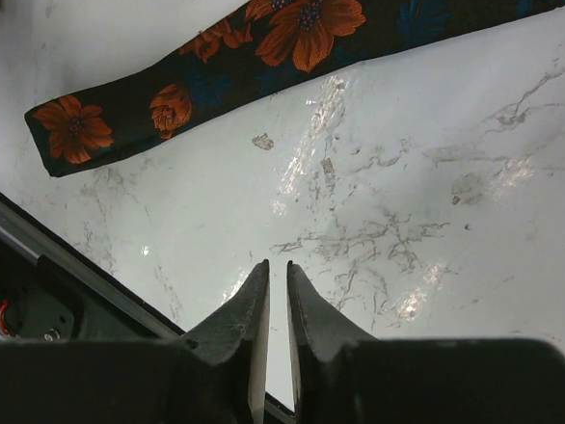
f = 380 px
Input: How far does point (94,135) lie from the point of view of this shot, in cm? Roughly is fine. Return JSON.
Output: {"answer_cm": 19}
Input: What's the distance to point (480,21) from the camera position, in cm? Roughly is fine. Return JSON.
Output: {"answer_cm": 13}
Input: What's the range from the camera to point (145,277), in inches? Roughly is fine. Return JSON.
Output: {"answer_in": 10}
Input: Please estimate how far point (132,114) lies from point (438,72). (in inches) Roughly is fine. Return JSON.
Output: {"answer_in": 5}
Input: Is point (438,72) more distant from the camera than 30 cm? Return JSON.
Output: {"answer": false}
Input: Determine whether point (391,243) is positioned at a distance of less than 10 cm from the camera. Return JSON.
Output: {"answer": false}
